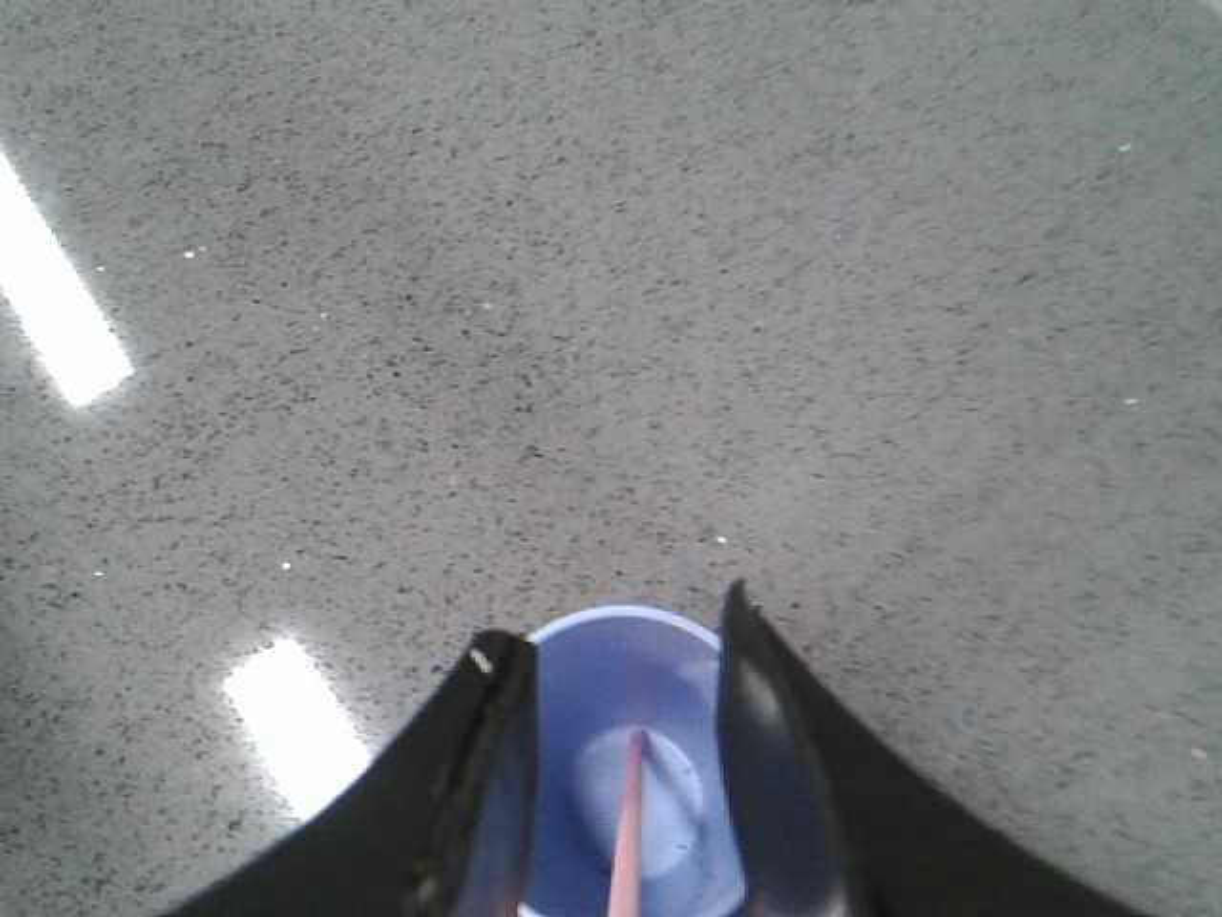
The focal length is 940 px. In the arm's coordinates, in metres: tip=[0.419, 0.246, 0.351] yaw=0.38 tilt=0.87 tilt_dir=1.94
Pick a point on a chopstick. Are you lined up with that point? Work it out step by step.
Chopstick: at (629, 824)
Spot straight below the gripper: (626, 842)
Error right in the image ≈ 0.001 m
Error up in the image ≈ 0.007 m
Image right, in the arm's axes = (cos(yaw), sin(yaw)) = (cos(0.38), sin(0.38)) = (0.929, 0.371)
Image up, in the arm's axes = (-sin(yaw), cos(yaw)) = (-0.371, 0.929)
Move = error right × image right + error up × image up = 0.001 × (0.929, 0.371) + 0.007 × (-0.371, 0.929) = (-0.002, 0.007) m
Target = tip + move = (0.419, 0.246) + (-0.002, 0.007) = (0.417, 0.253) m
Distance to move = √((-0.002)² + 0.007²) = 0.007 m
Lined up (within 0.02 m)? 0.007 < 0.02, so yes
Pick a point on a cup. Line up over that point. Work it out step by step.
Cup: at (575, 734)
Spot straight below the gripper: (626, 842)
Error right in the image ≈ -0.016 m
Error up in the image ≈ 0.036 m
Image right, in the arm's axes = (cos(yaw), sin(yaw)) = (cos(0.38), sin(0.38)) = (0.929, 0.371)
Image up, in the arm's axes = (-sin(yaw), cos(yaw)) = (-0.371, 0.929)
Move = error right × image right + error up × image up = -0.016 × (0.929, 0.371) + 0.036 × (-0.371, 0.929) = (-0.028, 0.028) m
Target = tip + move = (0.419, 0.246) + (-0.028, 0.028) = (0.391, 0.274) m
Distance to move = √((-0.028)² + 0.028²) = 0.040 m
Lined up to begin with (within 0.02 m)? 0.040 ≥ 0.02, so no
